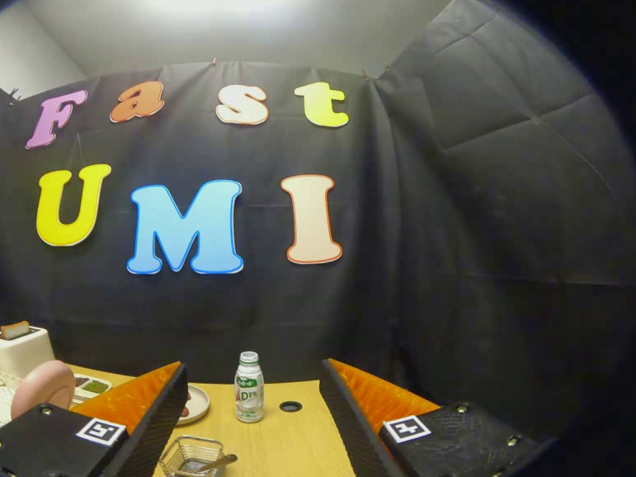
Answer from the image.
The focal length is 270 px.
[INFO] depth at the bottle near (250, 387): 0.44m
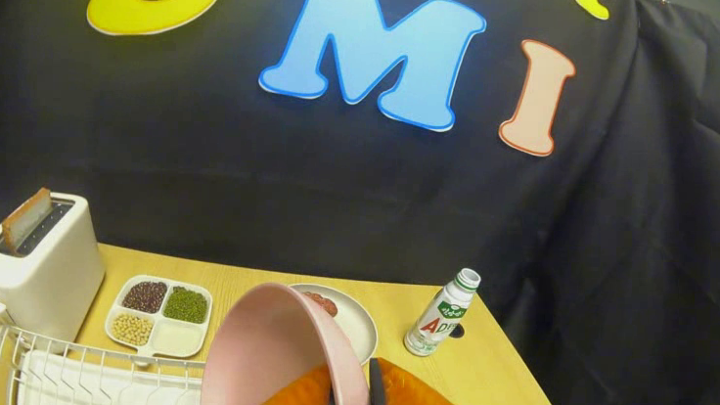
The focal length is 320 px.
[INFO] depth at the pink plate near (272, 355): 0.20m
